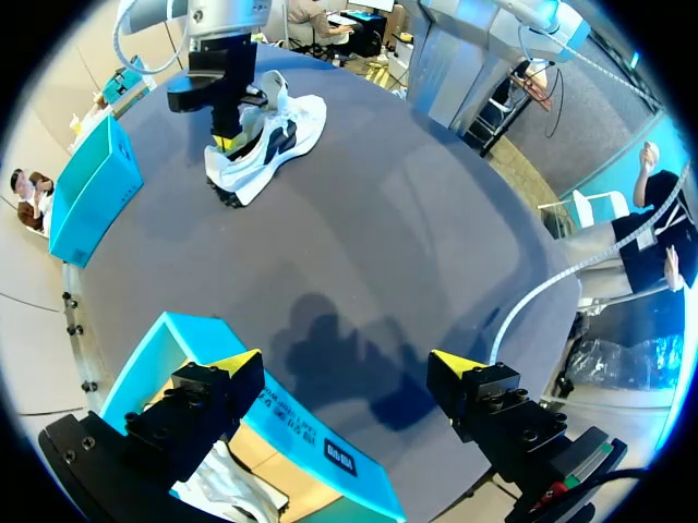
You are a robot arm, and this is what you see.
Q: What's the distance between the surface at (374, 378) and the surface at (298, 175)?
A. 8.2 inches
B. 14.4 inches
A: B
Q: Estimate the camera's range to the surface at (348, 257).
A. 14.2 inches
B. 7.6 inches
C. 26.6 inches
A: A
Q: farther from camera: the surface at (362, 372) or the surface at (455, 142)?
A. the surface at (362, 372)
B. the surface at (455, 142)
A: B
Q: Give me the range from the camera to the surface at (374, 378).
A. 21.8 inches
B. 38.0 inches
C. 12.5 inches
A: C
